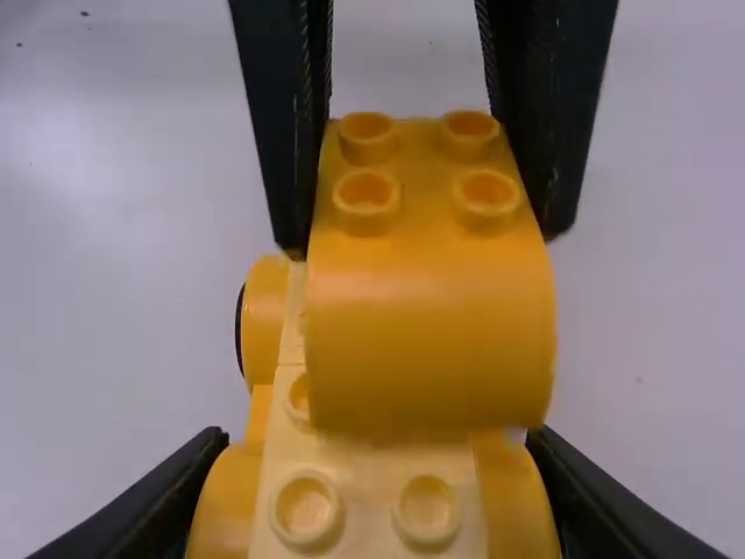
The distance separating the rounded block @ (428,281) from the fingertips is 5.1 centimetres.
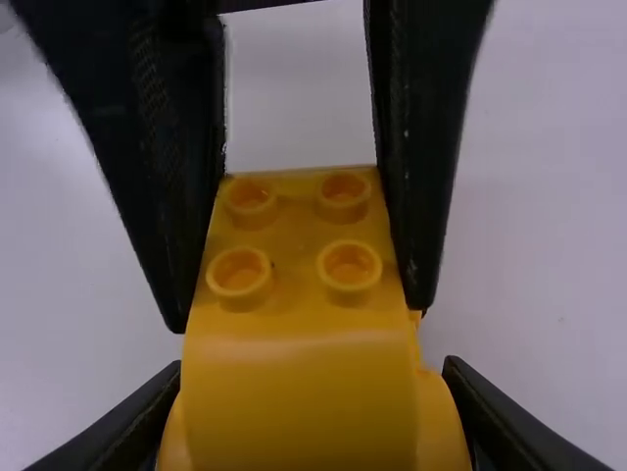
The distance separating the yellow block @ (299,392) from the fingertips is 3.7 centimetres.
